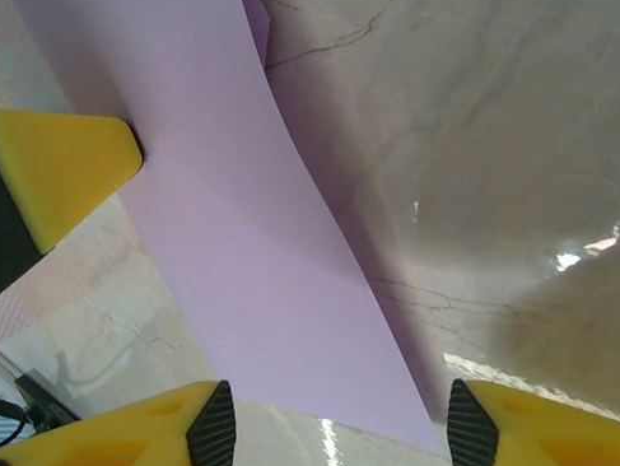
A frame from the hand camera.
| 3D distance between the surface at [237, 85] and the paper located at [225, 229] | 44mm |
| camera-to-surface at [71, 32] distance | 141mm |
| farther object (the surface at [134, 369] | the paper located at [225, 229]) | the surface at [134, 369] |
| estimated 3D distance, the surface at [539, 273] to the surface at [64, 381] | 386mm |
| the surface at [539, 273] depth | 81mm |
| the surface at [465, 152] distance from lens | 79mm |
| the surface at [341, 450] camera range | 153mm |
